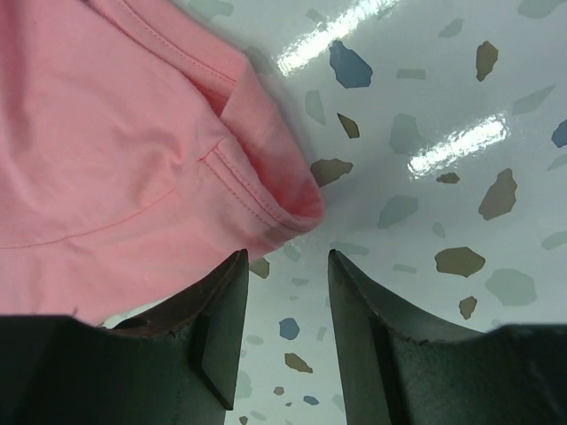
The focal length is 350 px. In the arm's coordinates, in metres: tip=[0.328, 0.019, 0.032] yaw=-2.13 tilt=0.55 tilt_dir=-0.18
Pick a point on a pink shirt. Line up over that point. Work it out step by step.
Pink shirt: at (152, 163)
Spot straight below the gripper: (298, 237)
Offset right in the picture: about -0.070 m
Offset up in the picture: about 0.035 m
Picture right, in the arm's axes = (cos(yaw), sin(yaw)) = (cos(-2.13), sin(-2.13)) = (-0.531, -0.848)
Picture up, in the arm's axes = (-sin(yaw), cos(yaw)) = (0.848, -0.531)
Move = offset right * picture right + offset up * picture up = -0.070 * (-0.531, -0.848) + 0.035 * (0.848, -0.531) = (0.067, 0.041) m
Target = tip + move = (0.328, 0.019) + (0.067, 0.041) = (0.395, 0.060) m
Length of the move = sqrt(0.067^2 + 0.041^2) = 0.079 m
Lined up before moving (within 0.02 m)? 0.079 >= 0.02, so no
